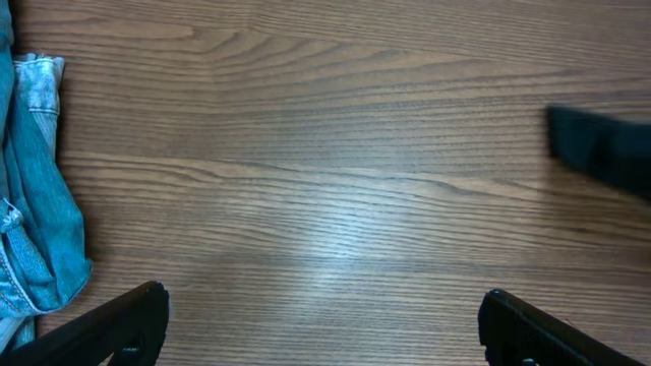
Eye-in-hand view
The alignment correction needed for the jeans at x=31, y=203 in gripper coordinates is 7.4 inches to the left and 1.2 inches down.
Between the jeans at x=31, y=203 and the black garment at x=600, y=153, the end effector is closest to the jeans.
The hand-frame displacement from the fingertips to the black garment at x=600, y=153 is 9.4 inches to the right, 1.1 inches down and 7.8 inches forward.
